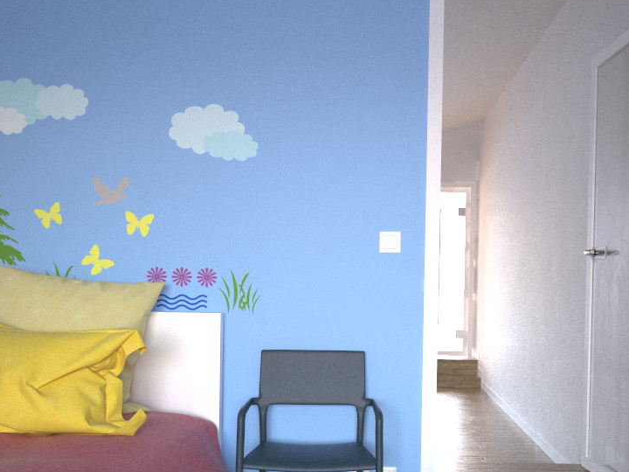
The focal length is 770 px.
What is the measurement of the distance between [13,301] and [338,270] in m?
1.15

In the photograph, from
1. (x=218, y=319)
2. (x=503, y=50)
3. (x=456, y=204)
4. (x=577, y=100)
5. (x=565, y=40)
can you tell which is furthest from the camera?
(x=456, y=204)

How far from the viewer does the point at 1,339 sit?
2.40 m

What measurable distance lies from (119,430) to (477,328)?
733 cm

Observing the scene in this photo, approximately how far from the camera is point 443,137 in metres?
9.48

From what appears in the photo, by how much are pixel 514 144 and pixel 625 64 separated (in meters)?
3.55

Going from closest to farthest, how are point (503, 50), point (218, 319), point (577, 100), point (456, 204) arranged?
point (218, 319) < point (577, 100) < point (503, 50) < point (456, 204)

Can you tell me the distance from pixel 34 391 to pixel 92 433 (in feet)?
0.69

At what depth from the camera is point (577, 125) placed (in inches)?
190

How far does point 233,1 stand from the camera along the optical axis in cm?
305

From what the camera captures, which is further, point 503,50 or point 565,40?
point 503,50

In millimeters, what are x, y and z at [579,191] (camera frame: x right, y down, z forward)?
(1637, -274, 4725)

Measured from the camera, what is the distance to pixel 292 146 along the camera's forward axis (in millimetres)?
3005

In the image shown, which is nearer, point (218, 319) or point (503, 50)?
point (218, 319)

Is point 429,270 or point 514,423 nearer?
point 429,270

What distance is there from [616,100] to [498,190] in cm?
433

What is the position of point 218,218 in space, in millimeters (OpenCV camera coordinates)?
(-365, -63, 3010)

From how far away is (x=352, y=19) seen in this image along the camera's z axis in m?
3.01

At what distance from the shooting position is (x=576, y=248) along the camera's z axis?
4.76m

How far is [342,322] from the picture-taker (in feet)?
9.69

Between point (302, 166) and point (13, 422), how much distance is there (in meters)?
1.37

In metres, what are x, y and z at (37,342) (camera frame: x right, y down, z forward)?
(-0.84, 0.32, 2.39)

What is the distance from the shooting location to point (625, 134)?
3455 mm
